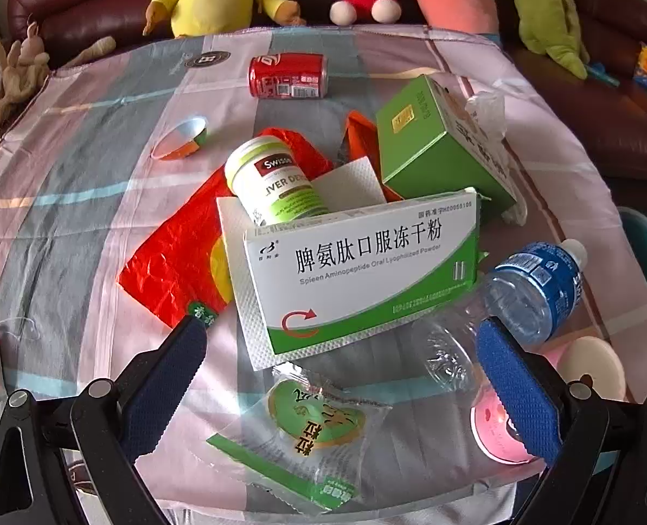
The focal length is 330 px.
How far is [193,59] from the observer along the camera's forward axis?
48.3 cm

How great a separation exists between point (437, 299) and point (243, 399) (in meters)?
0.141

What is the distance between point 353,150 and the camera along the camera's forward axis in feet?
0.886

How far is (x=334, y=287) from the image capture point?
187 millimetres

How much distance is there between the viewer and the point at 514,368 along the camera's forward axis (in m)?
0.081

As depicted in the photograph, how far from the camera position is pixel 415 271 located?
0.196m

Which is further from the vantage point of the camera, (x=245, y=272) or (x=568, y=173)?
(x=568, y=173)

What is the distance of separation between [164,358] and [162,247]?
159mm

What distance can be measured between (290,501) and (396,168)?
209 millimetres

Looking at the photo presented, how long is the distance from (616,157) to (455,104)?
715 mm

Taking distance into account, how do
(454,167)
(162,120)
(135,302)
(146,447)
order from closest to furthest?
(146,447) → (454,167) → (135,302) → (162,120)

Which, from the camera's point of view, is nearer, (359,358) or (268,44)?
(359,358)

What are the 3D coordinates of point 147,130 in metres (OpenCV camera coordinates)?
(-0.225, -0.161, 0.356)

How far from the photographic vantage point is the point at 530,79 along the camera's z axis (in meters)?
0.611

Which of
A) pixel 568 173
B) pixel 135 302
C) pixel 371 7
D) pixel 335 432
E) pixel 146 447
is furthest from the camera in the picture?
pixel 371 7

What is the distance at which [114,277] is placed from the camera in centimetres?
24.2

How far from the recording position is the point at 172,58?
1.605 feet

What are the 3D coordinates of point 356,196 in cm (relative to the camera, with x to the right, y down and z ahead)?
(2.6, -5.1, 25.7)

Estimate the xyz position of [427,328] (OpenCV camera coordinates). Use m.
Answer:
(0.073, 0.048, 0.226)

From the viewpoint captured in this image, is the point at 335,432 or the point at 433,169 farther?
the point at 433,169

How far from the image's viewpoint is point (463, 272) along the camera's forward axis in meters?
0.207

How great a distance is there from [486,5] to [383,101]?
2.012 ft
